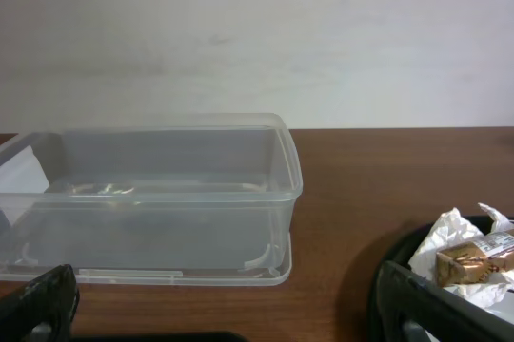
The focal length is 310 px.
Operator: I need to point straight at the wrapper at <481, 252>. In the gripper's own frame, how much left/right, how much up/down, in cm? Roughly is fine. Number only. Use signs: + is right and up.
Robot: (+23, -11)
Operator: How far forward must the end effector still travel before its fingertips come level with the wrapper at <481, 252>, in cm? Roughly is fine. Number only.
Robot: 14
